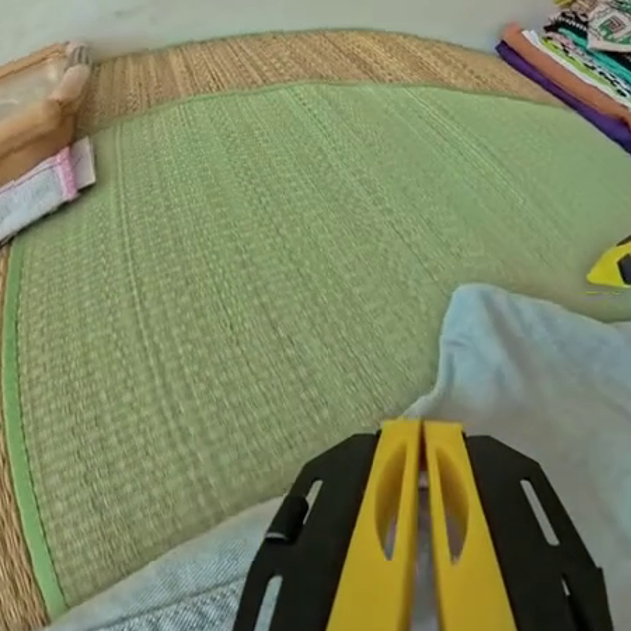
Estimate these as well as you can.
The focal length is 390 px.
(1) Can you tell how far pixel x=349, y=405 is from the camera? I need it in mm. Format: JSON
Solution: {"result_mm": 310}
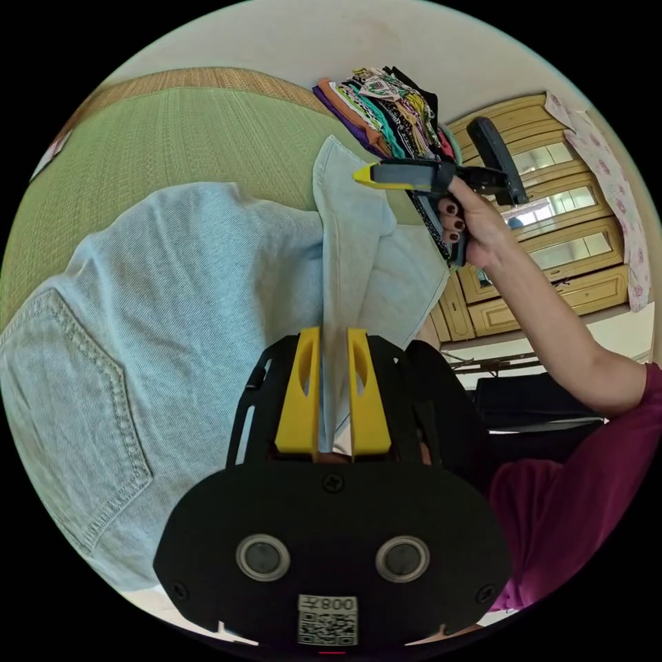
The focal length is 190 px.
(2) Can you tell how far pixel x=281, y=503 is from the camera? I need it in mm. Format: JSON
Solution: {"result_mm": 42}
